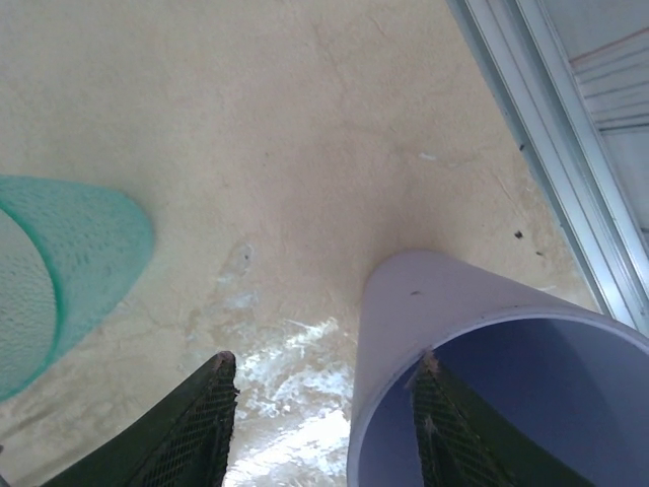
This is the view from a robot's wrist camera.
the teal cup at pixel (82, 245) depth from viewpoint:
0.139 meters.
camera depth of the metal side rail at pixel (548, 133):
0.211 meters.
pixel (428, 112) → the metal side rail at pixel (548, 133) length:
0.067 meters.
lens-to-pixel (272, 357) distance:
0.231 meters.
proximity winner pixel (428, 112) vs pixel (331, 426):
Pixel (428, 112).
